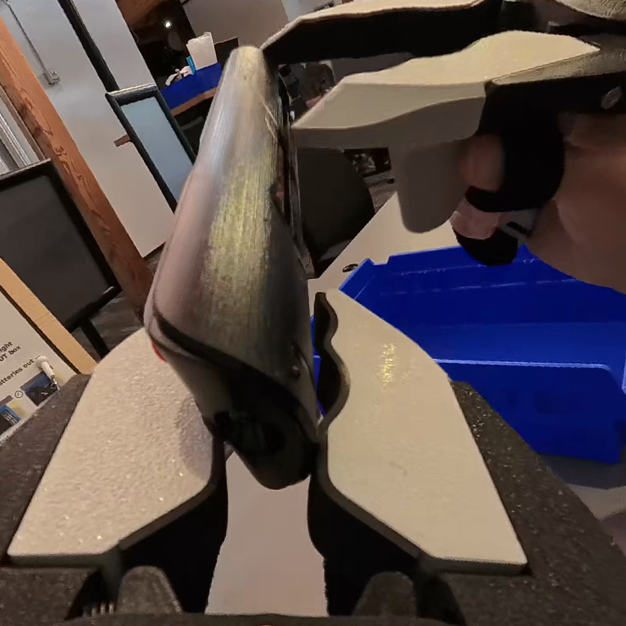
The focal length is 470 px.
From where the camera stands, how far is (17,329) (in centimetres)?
40.2

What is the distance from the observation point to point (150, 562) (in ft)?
0.208

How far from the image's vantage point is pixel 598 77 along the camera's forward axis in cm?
14.1

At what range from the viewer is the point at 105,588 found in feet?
0.195

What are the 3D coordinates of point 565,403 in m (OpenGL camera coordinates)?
(0.174, -0.064, -0.348)

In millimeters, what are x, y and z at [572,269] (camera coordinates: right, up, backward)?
(116, 19, -229)

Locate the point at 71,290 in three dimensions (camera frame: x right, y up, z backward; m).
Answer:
(-0.500, 0.045, -0.925)

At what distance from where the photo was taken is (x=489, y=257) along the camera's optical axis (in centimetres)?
23.8

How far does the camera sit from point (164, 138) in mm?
992

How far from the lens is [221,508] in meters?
0.075

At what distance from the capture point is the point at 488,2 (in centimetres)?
19.3

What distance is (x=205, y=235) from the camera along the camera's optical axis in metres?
0.082
